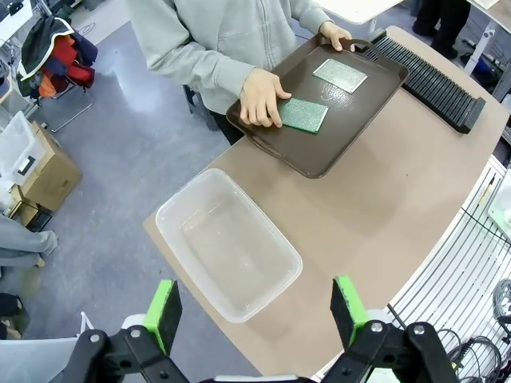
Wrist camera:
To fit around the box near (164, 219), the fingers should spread 8.5 inches.
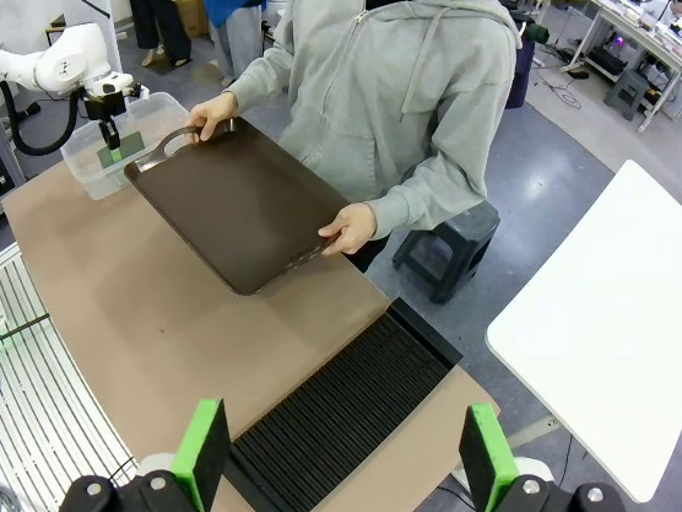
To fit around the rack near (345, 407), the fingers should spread 6.9 inches.
